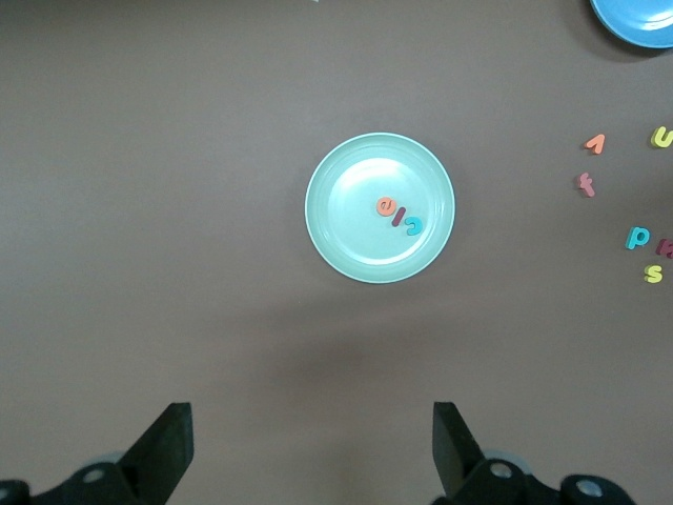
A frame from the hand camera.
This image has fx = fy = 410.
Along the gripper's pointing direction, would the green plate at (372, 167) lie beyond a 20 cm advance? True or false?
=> True.
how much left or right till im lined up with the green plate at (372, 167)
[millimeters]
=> 54 mm right to line up with the green plate at (372, 167).
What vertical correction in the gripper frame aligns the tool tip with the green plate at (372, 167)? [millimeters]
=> For the arm to point straight at the green plate at (372, 167), its up/down shift in the gripper frame is 148 mm up.
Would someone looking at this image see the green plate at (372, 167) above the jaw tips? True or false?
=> True.
